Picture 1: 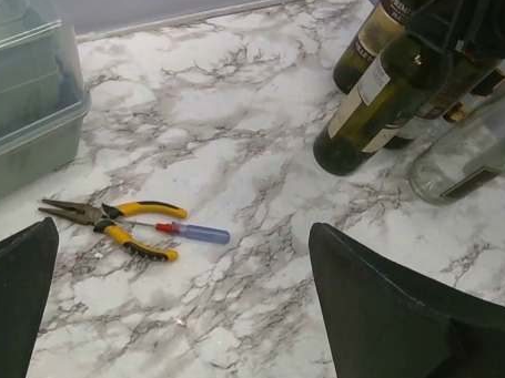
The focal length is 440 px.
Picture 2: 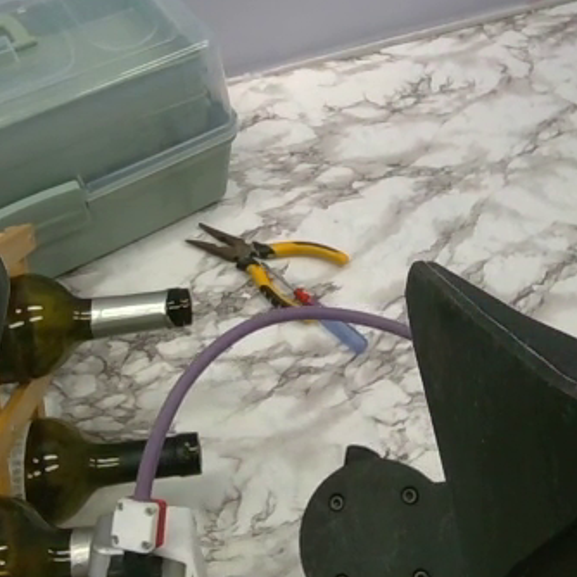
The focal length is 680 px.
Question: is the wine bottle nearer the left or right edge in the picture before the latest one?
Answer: right

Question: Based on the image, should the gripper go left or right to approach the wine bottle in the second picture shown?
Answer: left

